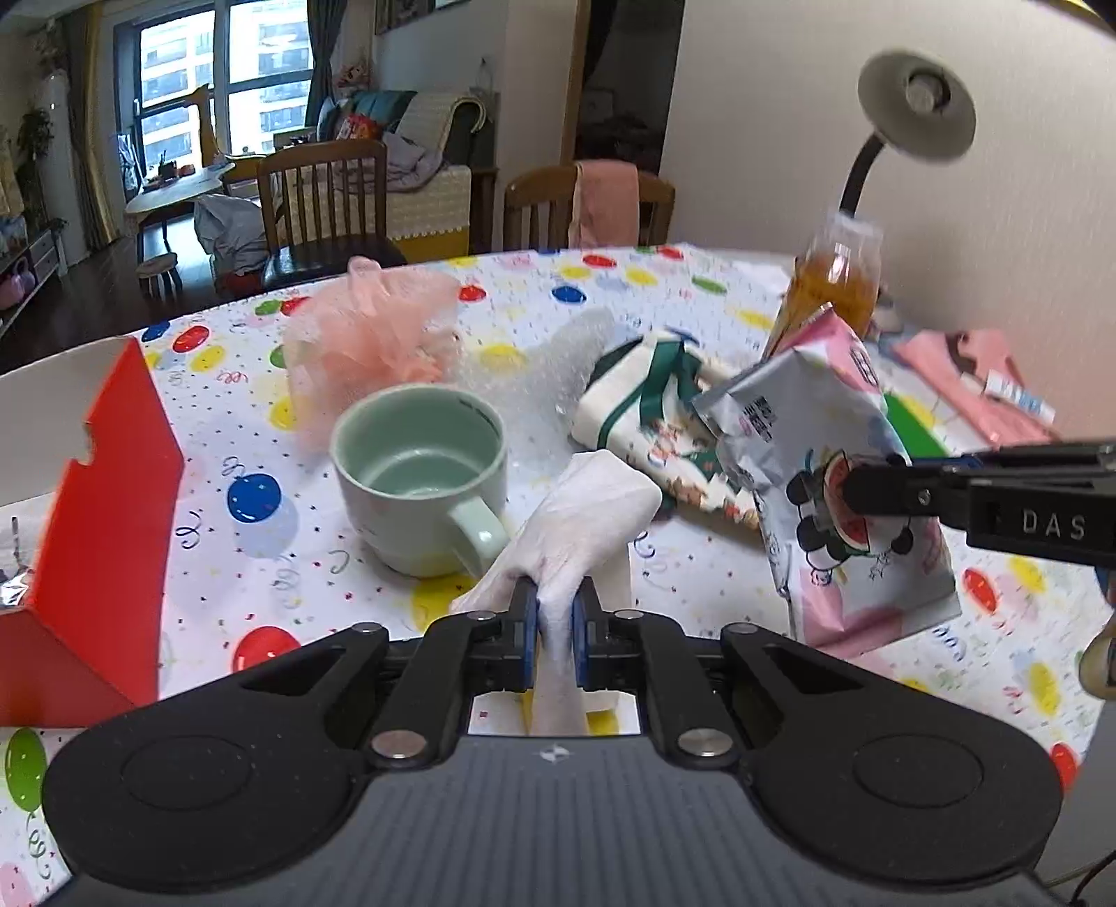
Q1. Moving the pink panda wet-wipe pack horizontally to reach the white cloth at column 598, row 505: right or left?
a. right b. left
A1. b

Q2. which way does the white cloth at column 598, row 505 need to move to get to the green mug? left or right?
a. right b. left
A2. b

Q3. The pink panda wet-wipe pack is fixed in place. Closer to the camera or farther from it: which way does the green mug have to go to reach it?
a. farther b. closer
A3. b

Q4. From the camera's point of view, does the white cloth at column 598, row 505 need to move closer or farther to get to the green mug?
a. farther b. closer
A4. a

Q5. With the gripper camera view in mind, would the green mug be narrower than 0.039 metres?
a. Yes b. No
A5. b

